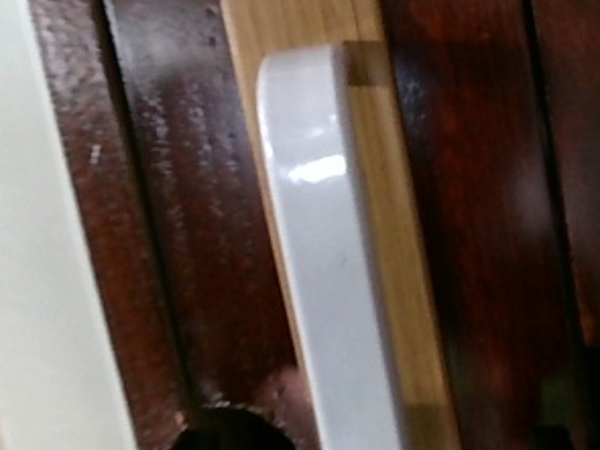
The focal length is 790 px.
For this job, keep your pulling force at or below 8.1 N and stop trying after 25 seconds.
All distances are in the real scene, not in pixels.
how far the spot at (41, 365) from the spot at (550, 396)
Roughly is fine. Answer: 11 centimetres
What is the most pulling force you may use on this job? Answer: 8.1 N
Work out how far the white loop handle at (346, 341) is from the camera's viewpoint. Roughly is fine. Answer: 13 centimetres
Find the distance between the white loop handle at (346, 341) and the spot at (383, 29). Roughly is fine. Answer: 6 centimetres
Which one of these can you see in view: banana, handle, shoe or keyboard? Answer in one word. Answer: Handle
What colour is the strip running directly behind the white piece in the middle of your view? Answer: The strip is light yellowish brown.
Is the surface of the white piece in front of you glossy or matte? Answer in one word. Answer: Glossy
